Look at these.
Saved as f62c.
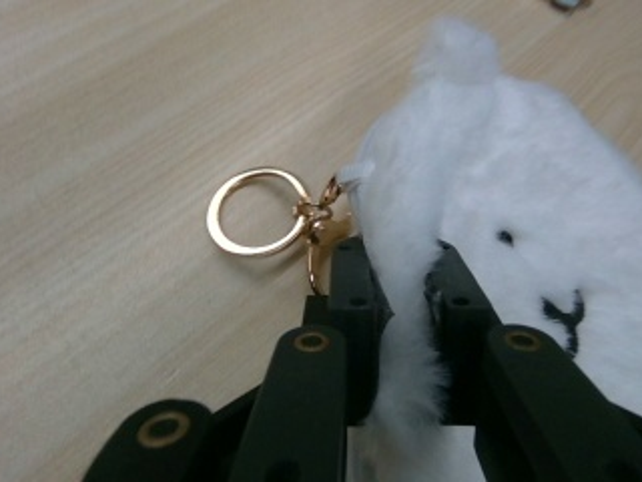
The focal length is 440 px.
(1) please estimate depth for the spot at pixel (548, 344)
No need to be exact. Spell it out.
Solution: seven centimetres
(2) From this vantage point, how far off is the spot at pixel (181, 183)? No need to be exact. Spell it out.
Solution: thirteen centimetres
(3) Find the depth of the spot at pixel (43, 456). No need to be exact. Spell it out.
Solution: ten centimetres
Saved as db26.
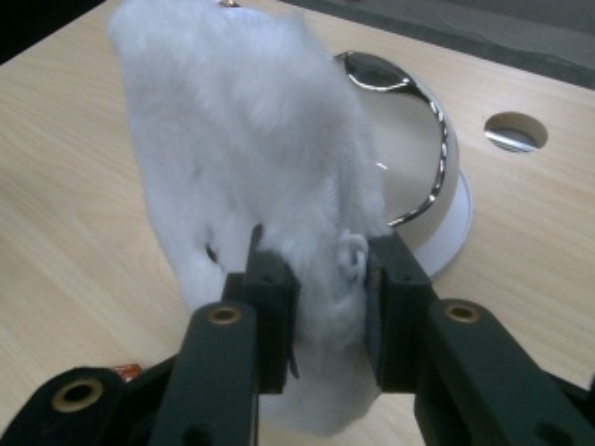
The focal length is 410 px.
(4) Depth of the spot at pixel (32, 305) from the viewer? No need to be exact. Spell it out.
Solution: twenty-nine centimetres
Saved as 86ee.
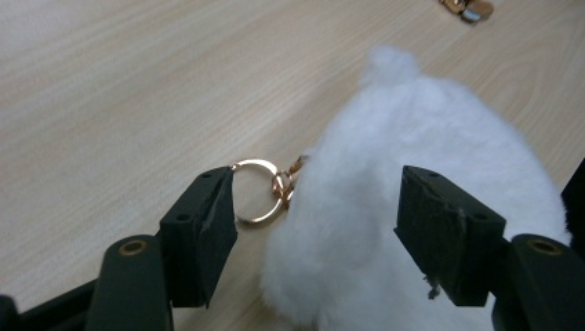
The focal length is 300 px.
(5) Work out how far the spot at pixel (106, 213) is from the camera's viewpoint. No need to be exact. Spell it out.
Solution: twelve centimetres
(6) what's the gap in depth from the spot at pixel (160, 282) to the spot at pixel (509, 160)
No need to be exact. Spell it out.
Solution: ten centimetres
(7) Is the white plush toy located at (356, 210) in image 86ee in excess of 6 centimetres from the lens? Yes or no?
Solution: yes
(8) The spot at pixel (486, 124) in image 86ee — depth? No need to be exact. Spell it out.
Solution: sixteen centimetres
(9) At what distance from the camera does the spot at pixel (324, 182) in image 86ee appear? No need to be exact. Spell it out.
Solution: thirteen centimetres
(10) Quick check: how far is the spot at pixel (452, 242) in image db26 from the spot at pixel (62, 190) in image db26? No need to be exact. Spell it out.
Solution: thirty-three centimetres
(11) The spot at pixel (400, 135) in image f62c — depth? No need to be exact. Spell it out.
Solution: thirteen centimetres
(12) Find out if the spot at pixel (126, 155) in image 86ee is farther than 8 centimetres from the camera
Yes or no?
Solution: yes
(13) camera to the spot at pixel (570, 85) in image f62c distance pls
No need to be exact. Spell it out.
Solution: eighteen centimetres
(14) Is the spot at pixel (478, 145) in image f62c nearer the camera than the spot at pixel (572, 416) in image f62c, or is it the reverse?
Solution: the spot at pixel (572, 416) in image f62c
